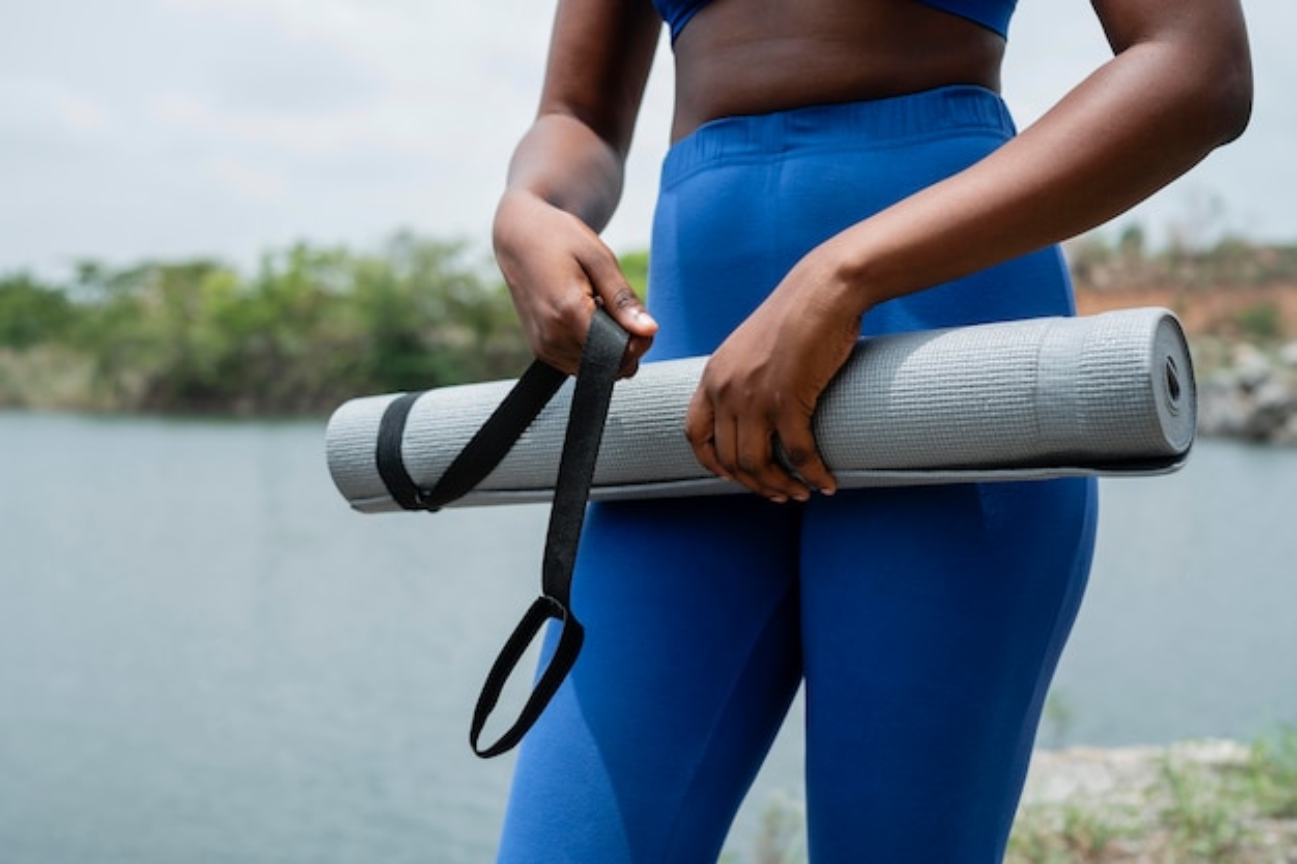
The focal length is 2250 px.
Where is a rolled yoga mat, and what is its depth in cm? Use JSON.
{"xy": [854, 415], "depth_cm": 154.0}
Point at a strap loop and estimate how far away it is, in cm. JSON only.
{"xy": [562, 508], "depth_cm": 161.1}
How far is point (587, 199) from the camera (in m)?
1.82
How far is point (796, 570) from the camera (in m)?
1.68
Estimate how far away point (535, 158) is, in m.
1.81
